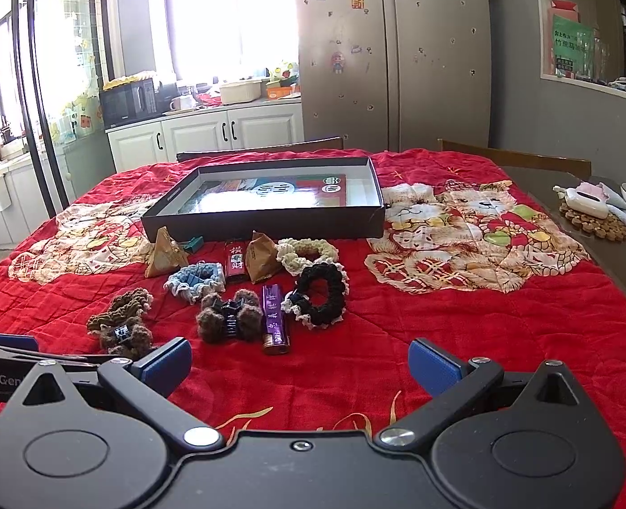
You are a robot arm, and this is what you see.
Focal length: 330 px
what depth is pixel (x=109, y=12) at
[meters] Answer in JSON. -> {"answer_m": 1.64}
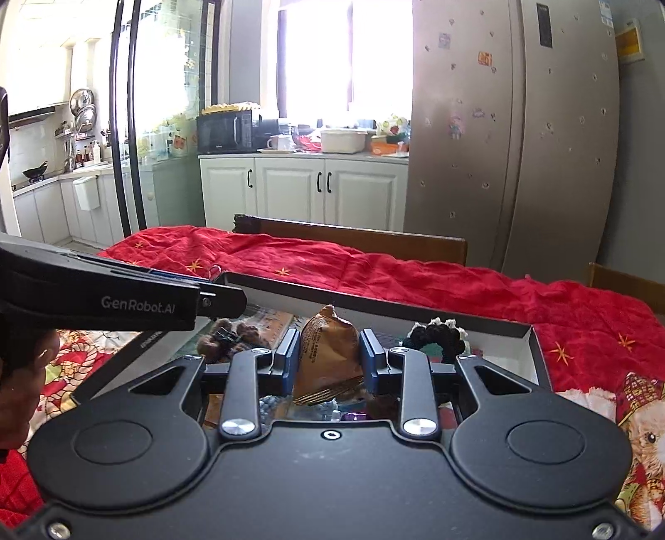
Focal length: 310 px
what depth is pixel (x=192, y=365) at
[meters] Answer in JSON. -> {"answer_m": 0.08}
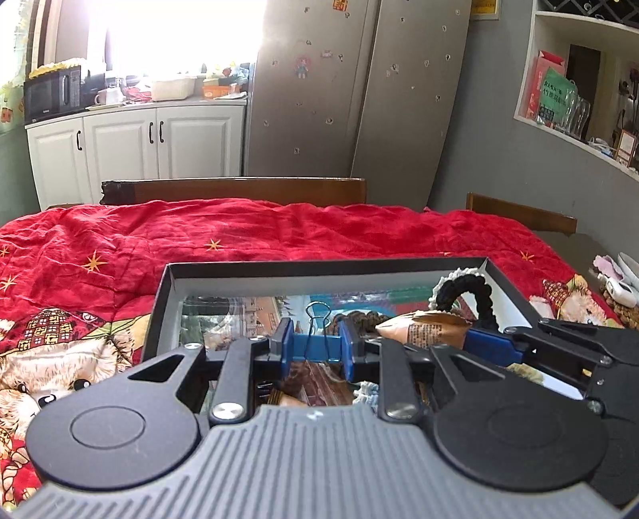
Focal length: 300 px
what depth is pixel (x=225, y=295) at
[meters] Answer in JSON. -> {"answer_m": 0.23}
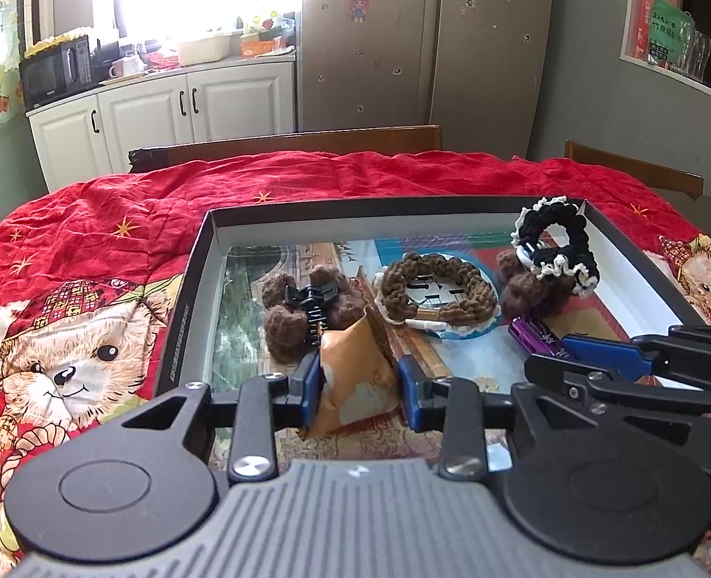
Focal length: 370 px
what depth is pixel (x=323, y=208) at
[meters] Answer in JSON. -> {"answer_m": 0.25}
